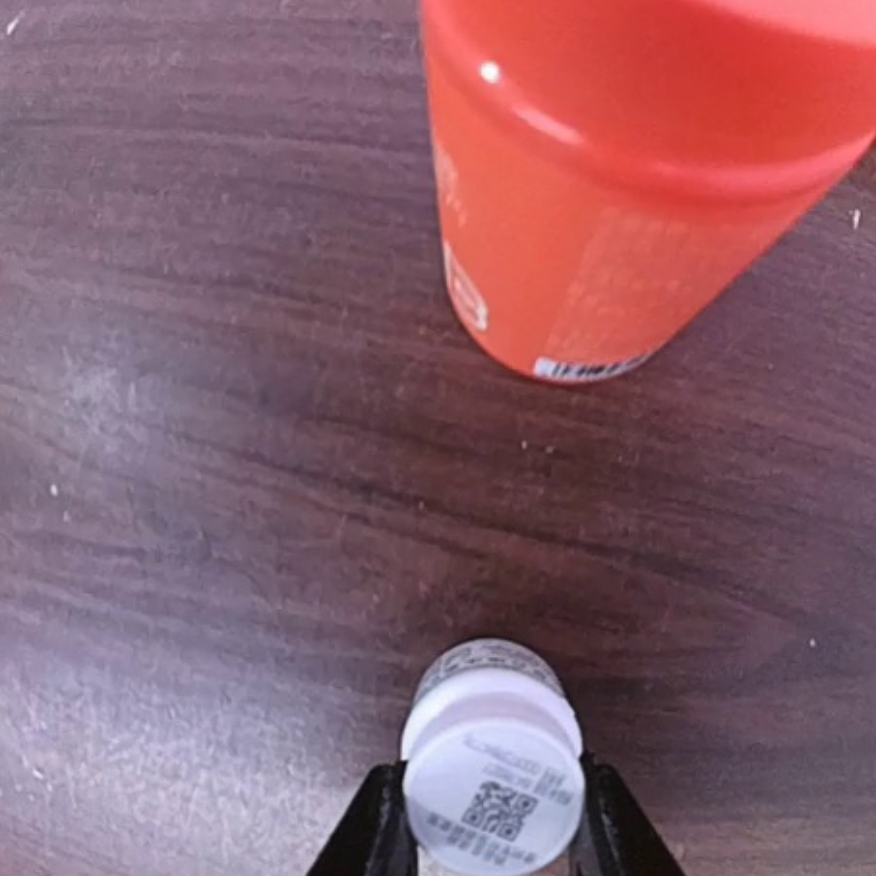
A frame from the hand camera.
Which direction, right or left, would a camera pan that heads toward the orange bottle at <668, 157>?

right

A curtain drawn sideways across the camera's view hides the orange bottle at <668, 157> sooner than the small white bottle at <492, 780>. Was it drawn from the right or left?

right

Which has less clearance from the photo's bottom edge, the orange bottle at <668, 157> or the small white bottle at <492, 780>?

the small white bottle

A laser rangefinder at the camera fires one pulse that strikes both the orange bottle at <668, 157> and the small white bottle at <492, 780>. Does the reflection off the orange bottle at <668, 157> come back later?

no

